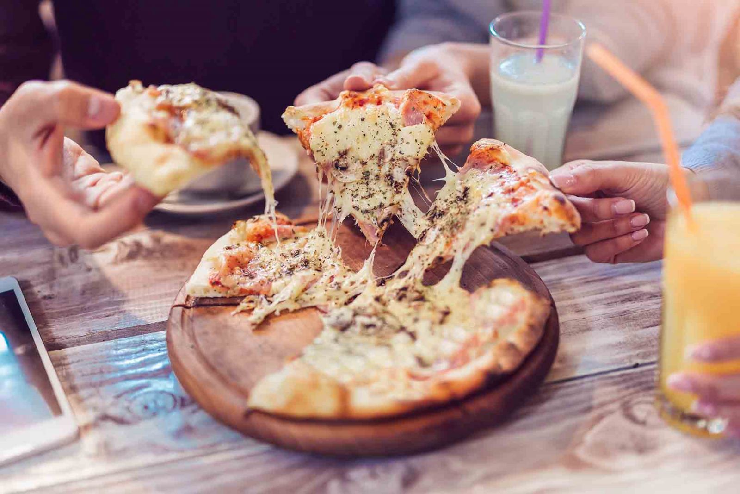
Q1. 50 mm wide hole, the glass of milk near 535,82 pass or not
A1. Nope.

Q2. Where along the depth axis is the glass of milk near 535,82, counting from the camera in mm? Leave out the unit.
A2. 983

